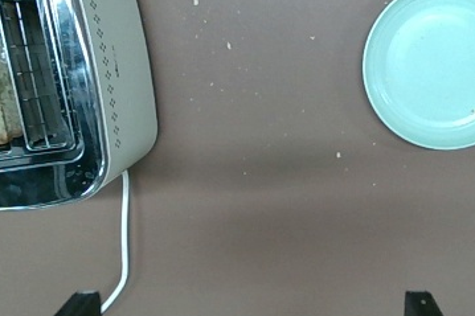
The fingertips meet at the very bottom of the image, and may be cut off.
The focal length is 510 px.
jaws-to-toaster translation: 6.2 inches left, 2.3 inches up, 13.0 inches forward.
